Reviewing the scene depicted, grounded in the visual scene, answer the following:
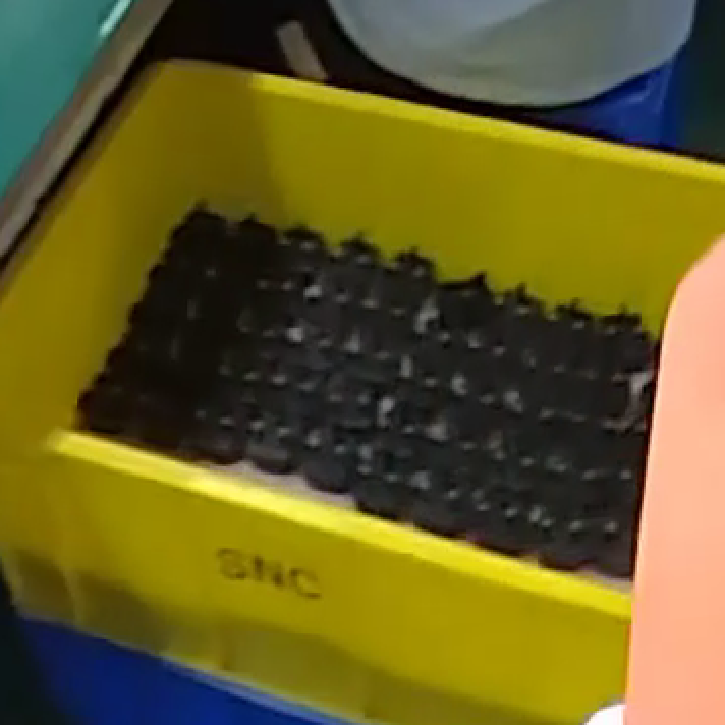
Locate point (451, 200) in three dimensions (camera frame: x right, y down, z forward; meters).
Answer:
(0.074, -0.137, 1.244)

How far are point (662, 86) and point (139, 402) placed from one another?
1.832 ft

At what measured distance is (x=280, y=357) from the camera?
127.6 centimetres

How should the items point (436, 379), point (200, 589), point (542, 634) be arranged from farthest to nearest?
1. point (436, 379)
2. point (200, 589)
3. point (542, 634)

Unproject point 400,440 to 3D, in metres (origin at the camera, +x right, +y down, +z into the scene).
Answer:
(0.030, 0.064, 1.205)

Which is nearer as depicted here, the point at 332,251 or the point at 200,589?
the point at 200,589

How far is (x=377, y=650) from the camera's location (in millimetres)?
1088

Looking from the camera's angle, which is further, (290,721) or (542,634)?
(290,721)

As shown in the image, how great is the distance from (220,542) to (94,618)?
0.723 feet

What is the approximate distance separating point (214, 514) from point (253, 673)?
0.206m

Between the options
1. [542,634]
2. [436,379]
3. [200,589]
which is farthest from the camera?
[436,379]

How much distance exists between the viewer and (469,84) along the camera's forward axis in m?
1.355

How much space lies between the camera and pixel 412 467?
1187 millimetres

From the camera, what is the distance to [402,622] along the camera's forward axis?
3.420 ft

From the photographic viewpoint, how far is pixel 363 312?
1296 mm

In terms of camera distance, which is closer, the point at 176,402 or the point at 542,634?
the point at 542,634

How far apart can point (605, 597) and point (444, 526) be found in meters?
0.269

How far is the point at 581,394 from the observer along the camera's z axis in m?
1.203

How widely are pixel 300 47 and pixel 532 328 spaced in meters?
0.354

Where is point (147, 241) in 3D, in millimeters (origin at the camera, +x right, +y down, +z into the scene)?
(-199, -112, 1346)

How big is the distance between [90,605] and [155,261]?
0.331 m

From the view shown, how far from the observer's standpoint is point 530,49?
1.290 metres

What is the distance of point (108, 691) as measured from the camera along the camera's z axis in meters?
1.220
